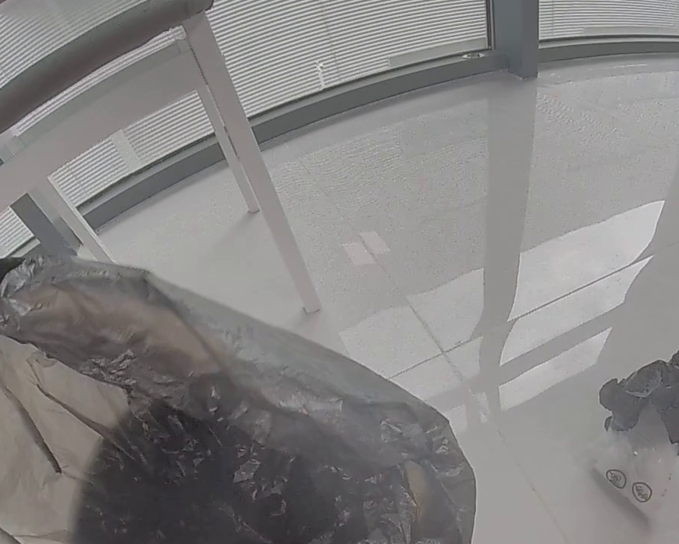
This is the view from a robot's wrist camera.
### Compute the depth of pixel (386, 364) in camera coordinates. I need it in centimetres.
51.6 centimetres

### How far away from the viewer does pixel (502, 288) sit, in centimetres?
56.7 centimetres

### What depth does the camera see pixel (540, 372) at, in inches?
17.7 inches

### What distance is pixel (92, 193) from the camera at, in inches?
43.6 inches

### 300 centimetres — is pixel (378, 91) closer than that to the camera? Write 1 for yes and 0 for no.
1

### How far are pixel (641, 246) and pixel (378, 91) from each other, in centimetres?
87.4 centimetres

